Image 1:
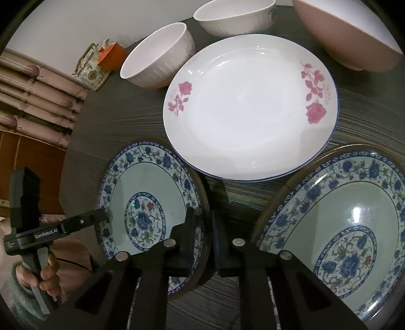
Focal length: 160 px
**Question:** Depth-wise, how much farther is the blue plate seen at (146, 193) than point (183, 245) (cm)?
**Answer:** around 9.2 cm

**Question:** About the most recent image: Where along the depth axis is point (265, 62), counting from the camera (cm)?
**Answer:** around 12.9 cm

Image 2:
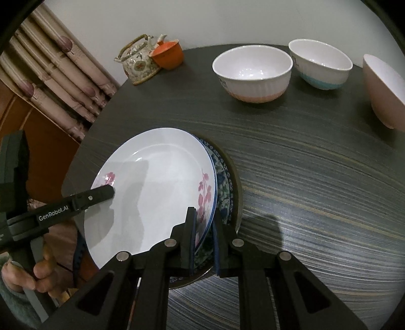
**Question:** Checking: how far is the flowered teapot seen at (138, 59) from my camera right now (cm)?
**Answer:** around 31.4 cm

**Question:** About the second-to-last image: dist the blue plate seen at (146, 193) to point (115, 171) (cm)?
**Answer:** around 6.9 cm

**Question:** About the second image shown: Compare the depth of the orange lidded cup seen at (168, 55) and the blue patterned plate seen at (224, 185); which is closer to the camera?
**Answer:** the blue patterned plate

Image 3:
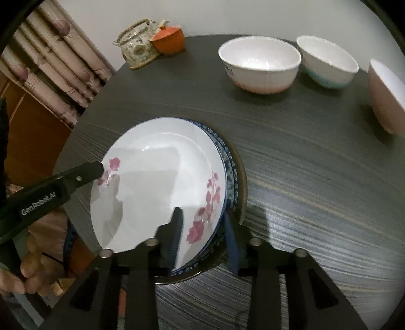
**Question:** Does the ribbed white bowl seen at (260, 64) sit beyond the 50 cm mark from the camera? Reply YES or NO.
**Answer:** NO

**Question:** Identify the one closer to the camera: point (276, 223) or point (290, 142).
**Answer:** point (276, 223)

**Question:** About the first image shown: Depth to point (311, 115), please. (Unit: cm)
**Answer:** around 10.3 cm

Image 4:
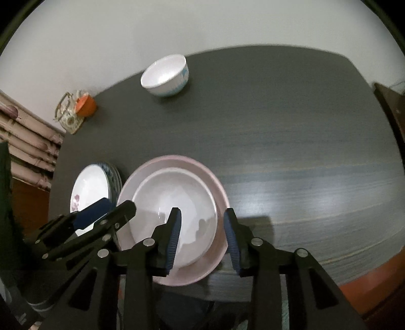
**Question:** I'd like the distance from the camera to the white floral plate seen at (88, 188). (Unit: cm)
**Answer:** around 29.0 cm

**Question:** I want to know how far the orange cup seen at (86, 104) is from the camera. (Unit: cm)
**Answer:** around 37.3 cm

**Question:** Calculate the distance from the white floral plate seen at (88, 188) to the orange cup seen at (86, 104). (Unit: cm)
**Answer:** around 29.9 cm

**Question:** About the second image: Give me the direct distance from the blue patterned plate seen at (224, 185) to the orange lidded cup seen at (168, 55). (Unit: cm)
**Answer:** around 34.7 cm

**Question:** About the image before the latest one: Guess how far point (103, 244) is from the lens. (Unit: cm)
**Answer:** around 13.6 cm

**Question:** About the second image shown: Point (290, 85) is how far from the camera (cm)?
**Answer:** around 19.6 cm

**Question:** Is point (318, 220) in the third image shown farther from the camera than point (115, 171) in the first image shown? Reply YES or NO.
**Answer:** NO

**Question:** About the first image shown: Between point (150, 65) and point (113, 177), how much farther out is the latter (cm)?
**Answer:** around 6.0 cm

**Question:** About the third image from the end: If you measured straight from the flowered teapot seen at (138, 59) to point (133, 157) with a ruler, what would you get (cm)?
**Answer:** around 32.8 cm

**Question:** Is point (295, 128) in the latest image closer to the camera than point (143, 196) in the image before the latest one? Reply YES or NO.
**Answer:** NO

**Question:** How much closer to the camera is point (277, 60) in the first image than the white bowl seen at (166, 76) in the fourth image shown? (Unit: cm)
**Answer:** 19.4 cm

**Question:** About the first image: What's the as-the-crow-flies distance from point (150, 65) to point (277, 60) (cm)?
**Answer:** around 13.8 cm

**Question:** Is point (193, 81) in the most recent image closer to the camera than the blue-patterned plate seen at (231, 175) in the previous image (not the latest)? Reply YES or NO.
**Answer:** NO

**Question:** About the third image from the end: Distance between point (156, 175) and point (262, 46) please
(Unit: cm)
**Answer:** around 24.5 cm

